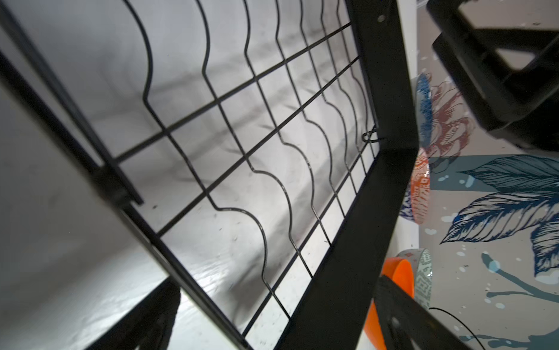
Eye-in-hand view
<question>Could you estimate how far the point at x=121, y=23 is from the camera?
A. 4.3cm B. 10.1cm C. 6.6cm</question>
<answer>B</answer>
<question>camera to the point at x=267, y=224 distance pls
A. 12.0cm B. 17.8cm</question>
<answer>B</answer>
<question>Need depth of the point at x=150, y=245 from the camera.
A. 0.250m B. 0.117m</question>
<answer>B</answer>
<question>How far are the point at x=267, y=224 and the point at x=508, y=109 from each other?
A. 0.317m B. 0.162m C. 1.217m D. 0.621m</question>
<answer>B</answer>
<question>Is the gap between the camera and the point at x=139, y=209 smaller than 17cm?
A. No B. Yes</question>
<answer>B</answer>
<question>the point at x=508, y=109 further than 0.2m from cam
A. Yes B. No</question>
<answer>B</answer>
